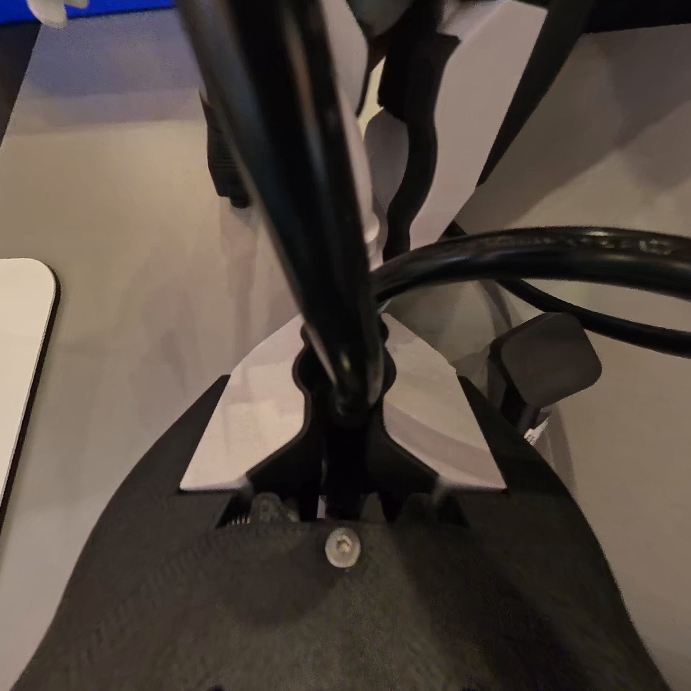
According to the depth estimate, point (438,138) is 8.4 centimetres from the camera.
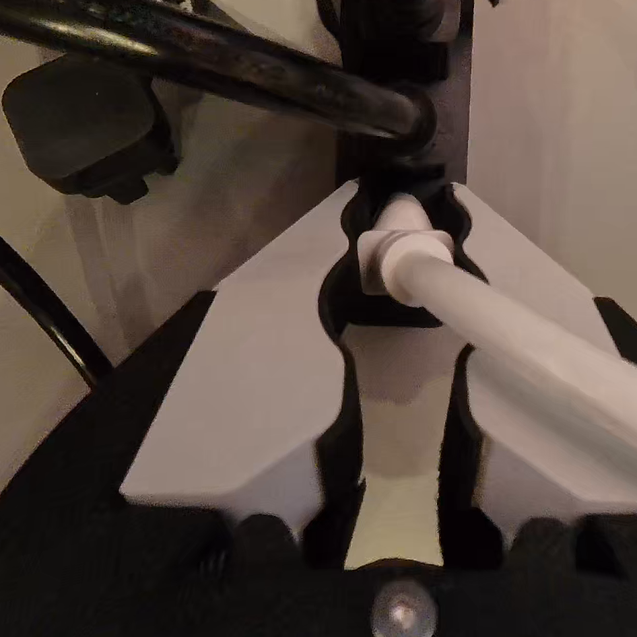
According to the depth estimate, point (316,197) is 17.8 centimetres from the camera.
